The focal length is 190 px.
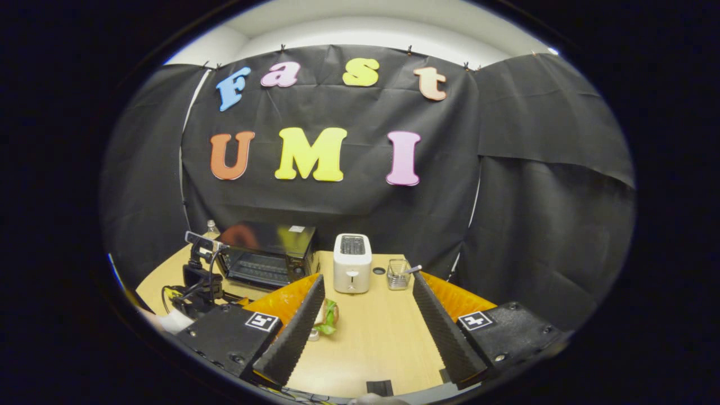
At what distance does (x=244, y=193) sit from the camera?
32.74 inches

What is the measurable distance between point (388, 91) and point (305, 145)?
1.754 ft

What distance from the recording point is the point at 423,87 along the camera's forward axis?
2.395 ft

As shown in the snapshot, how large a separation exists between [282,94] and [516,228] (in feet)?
4.43

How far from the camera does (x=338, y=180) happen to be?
85.7cm

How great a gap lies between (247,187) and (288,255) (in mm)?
622

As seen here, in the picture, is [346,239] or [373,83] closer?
[346,239]

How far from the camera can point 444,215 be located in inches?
35.39

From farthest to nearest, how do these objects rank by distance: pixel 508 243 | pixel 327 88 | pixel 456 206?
pixel 456 206 > pixel 327 88 > pixel 508 243

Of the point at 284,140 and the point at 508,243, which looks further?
the point at 284,140

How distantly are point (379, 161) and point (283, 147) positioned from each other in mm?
490

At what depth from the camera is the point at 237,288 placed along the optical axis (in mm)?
461

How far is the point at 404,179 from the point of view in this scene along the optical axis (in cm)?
85.0

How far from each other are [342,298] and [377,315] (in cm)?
12.9

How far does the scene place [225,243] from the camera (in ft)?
1.40

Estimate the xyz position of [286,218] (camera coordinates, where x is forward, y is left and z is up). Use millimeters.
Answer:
(877, 391, -69)

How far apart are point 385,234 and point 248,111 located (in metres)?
1.08

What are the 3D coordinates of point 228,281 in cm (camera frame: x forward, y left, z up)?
(47.7, 49.0, -31.3)

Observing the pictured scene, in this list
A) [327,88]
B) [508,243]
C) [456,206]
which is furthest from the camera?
[456,206]

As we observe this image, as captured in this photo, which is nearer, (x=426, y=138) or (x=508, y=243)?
(x=508, y=243)

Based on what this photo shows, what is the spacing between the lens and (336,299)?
1.622 feet

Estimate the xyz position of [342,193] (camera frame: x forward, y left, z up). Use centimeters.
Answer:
(86.5, 9.0, 7.4)

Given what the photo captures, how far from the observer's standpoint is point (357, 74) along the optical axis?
71.2 cm
